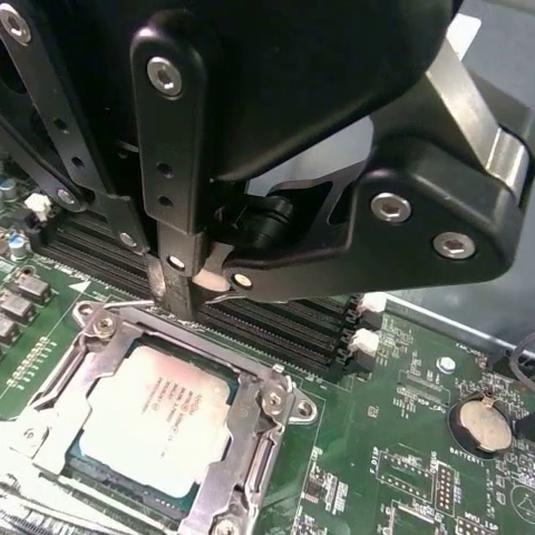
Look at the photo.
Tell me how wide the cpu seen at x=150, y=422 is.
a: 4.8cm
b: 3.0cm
a
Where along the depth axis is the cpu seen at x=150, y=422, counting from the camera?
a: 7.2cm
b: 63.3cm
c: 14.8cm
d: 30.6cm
c
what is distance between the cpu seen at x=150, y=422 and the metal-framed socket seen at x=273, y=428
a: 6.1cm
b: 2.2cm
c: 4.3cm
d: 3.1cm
c
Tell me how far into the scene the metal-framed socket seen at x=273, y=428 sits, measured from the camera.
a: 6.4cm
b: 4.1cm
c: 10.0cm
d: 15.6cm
d
